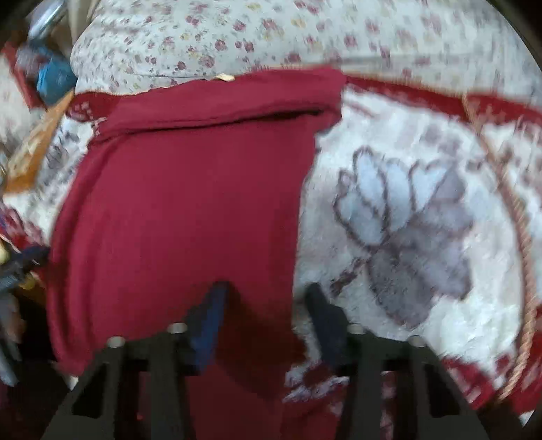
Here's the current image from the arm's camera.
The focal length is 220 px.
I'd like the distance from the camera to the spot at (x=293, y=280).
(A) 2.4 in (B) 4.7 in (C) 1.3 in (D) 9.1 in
B

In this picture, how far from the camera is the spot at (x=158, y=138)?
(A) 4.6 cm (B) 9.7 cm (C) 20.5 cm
C

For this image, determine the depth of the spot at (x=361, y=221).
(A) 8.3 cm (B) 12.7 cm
B

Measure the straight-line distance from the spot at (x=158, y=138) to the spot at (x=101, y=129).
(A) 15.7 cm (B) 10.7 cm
A

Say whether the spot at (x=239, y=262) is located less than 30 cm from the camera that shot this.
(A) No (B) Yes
B

